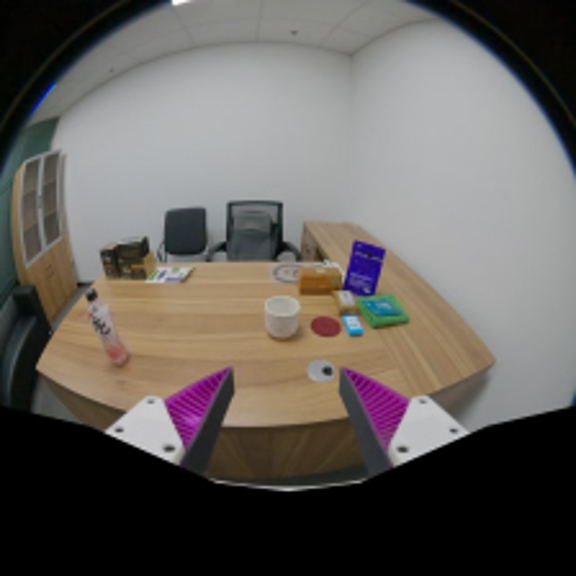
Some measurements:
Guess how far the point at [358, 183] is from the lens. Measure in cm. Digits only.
165
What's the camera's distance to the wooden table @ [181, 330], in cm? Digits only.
59
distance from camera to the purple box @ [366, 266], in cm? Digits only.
77
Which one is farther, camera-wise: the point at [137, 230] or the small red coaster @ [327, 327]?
point at [137, 230]
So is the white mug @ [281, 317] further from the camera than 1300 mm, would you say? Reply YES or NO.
NO
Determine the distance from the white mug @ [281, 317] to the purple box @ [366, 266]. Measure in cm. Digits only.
40
